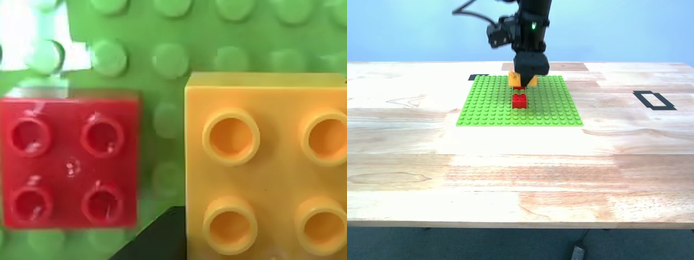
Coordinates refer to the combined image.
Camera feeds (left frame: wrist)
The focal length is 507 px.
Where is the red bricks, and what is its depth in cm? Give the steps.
Pixel: (68, 162)
Endpoints: (68, 96), (68, 228)
Apparent size = 228 - 96 = 132 px
Real size ≈ 3.3 cm
Distance = focal length * real size / apparent size = 507 * 3.3 / 132 = 12.7 cm
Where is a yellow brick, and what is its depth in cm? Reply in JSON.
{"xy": [277, 228], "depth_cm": 9.4}
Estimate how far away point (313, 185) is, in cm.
9.2
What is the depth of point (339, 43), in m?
0.14
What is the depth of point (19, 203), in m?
0.12
